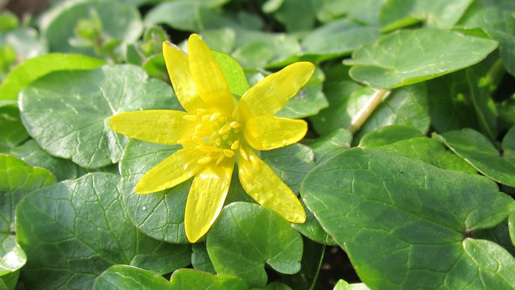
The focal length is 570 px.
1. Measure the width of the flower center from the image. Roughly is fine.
Approximately 10 millimetres.
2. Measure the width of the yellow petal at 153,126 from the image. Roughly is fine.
Approximately 5 millimetres.
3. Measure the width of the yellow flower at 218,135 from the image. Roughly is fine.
Approximately 35 millimetres.
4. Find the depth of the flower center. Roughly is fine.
Approximately 92 millimetres.
